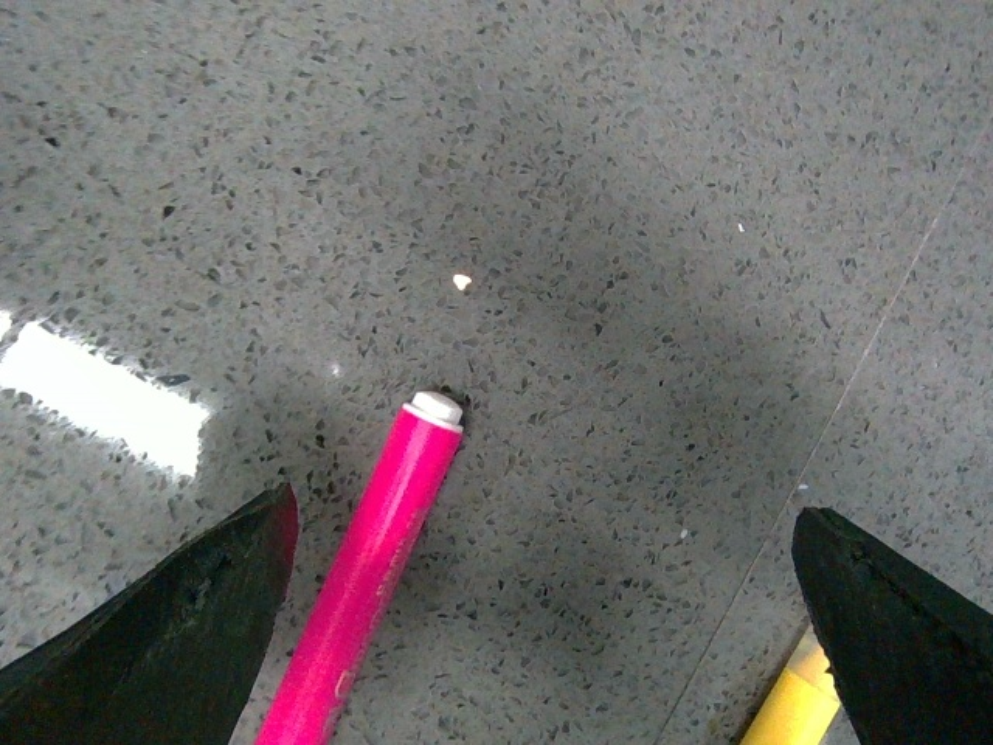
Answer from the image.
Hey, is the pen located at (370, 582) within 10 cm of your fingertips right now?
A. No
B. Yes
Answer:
B
